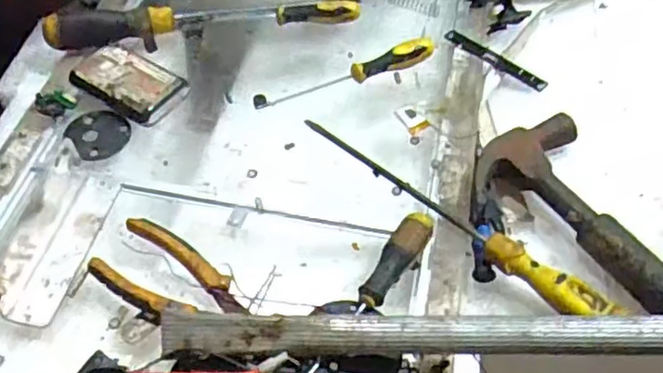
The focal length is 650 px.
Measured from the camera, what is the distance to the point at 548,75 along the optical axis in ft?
2.05

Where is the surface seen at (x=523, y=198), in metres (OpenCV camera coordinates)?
(0.161, 0.010, 0.544)

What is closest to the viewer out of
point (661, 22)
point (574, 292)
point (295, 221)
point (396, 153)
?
point (574, 292)

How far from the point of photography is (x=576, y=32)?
654mm

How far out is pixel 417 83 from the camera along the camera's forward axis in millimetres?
625

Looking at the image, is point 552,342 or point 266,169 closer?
point 552,342

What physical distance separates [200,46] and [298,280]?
28.7 cm

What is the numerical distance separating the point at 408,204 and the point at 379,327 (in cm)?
13.8

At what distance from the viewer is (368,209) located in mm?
527

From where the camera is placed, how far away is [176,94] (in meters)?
0.59

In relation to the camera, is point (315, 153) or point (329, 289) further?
point (315, 153)

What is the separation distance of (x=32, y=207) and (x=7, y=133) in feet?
0.48

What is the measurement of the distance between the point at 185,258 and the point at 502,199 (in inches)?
10.42

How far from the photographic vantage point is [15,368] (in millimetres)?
442

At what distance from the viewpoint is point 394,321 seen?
1.362 ft

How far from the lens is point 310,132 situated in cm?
57.0

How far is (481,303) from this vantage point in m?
0.49

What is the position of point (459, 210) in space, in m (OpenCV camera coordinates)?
(0.103, 0.019, 0.519)

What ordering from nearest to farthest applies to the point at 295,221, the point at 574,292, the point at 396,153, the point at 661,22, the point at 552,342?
the point at 552,342 < the point at 574,292 < the point at 295,221 < the point at 396,153 < the point at 661,22

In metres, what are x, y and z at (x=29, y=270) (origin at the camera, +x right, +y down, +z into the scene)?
(-0.223, 0.062, 0.478)

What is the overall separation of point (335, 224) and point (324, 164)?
6.2 cm

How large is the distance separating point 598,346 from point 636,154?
8.69 inches

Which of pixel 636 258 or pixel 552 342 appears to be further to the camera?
pixel 636 258
